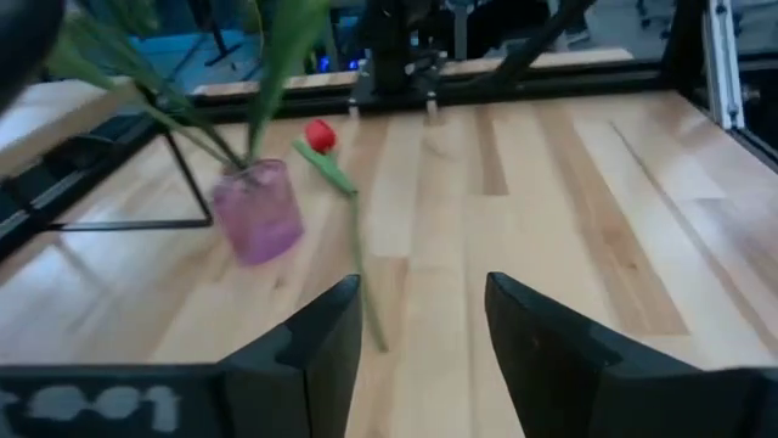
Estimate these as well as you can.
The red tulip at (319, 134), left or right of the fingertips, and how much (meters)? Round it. left by 0.10 metres
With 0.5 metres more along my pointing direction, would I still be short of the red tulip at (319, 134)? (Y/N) N
